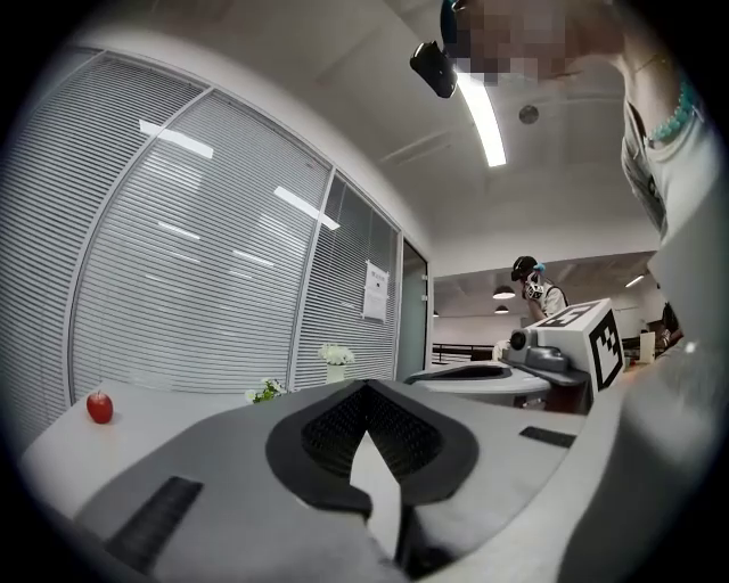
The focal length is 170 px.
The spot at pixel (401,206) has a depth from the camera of 222cm.
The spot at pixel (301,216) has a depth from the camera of 104cm.
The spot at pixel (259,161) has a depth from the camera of 81cm.
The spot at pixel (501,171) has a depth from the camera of 201cm.
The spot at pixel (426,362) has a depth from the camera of 243cm.
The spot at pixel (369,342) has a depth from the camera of 145cm.
